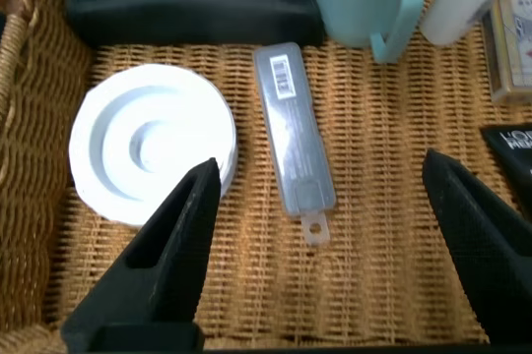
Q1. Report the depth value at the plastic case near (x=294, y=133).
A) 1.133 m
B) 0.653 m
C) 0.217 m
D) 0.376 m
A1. C

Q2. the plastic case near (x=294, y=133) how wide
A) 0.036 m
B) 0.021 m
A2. A

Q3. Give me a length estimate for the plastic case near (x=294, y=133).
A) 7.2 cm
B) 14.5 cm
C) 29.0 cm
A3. B

